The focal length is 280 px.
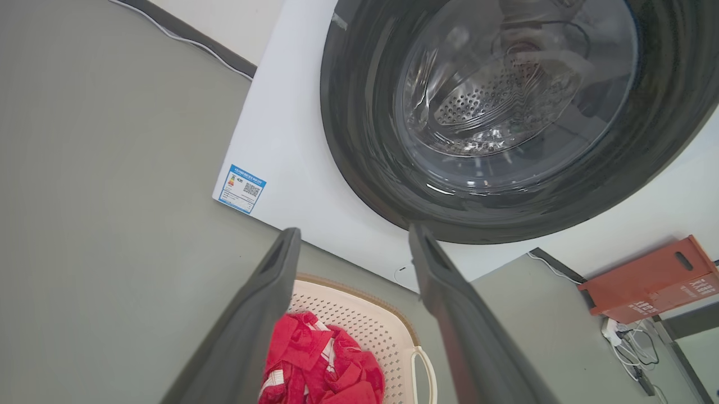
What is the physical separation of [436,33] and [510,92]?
0.443ft

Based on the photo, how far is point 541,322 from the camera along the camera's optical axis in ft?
3.407

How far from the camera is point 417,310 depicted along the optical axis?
728 millimetres

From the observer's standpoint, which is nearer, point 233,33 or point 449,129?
point 449,129

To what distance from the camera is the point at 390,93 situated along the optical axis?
371 mm

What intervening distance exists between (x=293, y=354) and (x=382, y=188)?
0.305 m

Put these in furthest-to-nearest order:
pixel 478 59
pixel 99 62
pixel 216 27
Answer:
pixel 216 27
pixel 99 62
pixel 478 59

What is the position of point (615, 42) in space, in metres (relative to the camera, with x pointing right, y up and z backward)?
(0.294, 0.198, -0.294)

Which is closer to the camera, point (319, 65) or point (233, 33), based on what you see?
point (319, 65)

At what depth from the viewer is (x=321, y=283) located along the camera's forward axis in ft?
1.471

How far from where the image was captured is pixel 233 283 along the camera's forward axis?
19.60 inches

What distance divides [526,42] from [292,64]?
297 mm

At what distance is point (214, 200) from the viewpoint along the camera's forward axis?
57.9 centimetres

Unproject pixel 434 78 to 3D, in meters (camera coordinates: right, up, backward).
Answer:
(0.104, 0.188, -0.374)

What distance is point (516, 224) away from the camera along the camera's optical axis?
47.5cm

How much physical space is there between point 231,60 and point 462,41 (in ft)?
2.865

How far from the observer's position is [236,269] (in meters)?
0.516

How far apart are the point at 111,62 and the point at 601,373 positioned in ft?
6.574

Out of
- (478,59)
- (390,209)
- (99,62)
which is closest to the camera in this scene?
(478,59)

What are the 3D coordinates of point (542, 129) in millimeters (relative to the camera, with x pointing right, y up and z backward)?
(270, 127, -395)

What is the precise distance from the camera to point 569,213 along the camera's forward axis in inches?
17.47

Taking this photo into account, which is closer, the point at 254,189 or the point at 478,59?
the point at 478,59

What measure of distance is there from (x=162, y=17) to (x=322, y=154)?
0.909 meters
